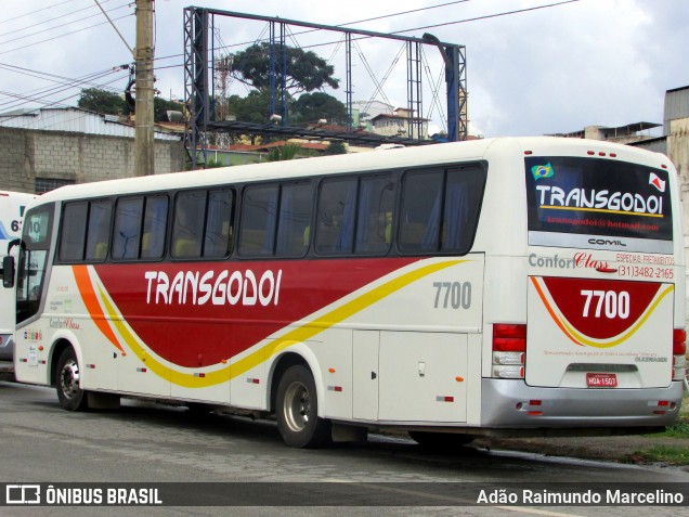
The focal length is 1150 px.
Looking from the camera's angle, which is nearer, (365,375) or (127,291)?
(365,375)

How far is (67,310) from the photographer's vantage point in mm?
17687

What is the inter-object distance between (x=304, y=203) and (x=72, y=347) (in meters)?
5.96

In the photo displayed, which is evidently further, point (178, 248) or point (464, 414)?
point (178, 248)

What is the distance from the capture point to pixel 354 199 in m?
12.8

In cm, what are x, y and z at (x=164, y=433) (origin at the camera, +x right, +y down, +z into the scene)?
(-238, 230, 1509)

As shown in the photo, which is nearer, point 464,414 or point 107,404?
point 464,414

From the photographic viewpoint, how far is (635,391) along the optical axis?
11.5 m

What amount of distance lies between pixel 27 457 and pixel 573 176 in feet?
20.6

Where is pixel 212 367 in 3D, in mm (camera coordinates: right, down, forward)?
(-1682, 1399, 14641)

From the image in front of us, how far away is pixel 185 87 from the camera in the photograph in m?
35.6

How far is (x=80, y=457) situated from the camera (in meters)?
12.0

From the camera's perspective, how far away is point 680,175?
895 inches

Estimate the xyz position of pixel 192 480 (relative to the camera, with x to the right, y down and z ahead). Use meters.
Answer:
(-1.40, 2.05, 10.55)

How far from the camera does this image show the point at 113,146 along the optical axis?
44844mm

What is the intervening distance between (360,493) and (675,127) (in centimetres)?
1564

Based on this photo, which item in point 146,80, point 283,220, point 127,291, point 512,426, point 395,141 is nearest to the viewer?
point 512,426

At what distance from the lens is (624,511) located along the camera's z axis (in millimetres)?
9148

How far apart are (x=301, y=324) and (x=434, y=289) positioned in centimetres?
226

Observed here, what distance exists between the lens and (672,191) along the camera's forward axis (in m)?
12.1

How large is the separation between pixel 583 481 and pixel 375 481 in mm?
2021

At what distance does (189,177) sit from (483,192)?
5.55m

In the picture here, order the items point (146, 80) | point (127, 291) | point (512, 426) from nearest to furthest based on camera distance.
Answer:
point (512, 426) → point (127, 291) → point (146, 80)
